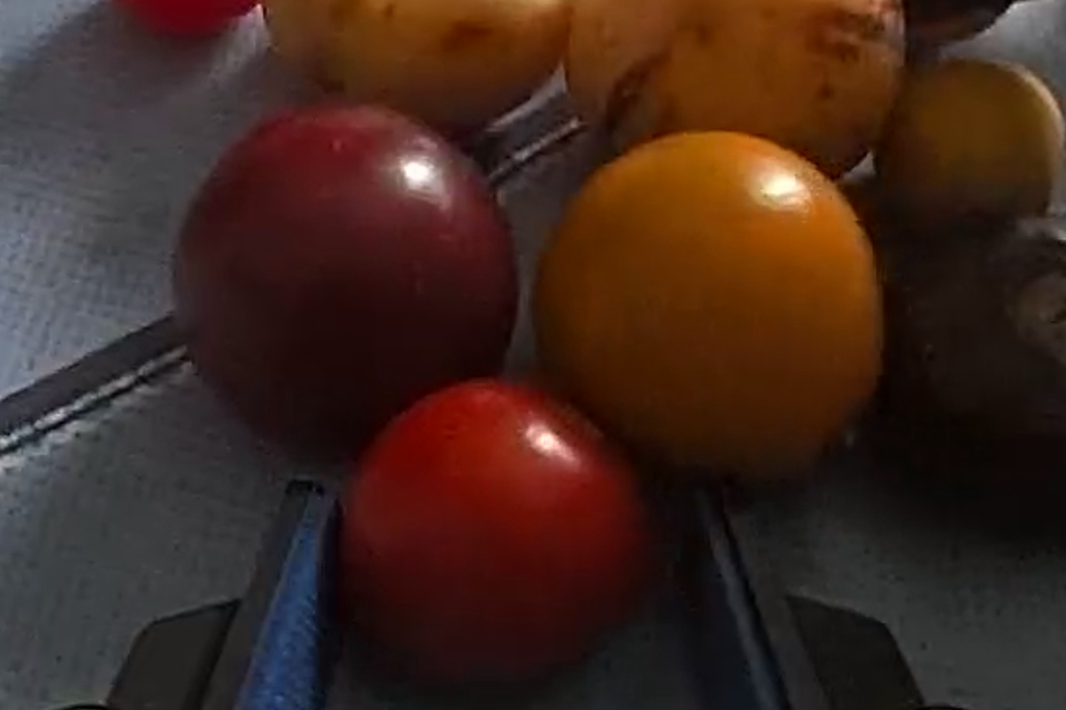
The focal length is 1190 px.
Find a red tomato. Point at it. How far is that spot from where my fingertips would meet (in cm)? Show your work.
Where the fingertips would meet: pixel (513, 537), depth ≈ 13.1 cm
Red tomato: pixel (496, 531), depth ≈ 10.5 cm
Ahead = object depth - fingertip depth = 10.5 - 13.1 = -2.6 cm
Right of the fingertips ≈ -0.1 cm
Down from the fingertips ≈ -0.7 cm
Distance = √(ahead² + right² + down²) = √((-2.6)² + (-0.1)² + (-0.7)²) = 2.7 cm
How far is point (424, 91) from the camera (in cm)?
15.4
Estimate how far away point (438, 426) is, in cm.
11.2
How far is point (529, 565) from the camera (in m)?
0.105
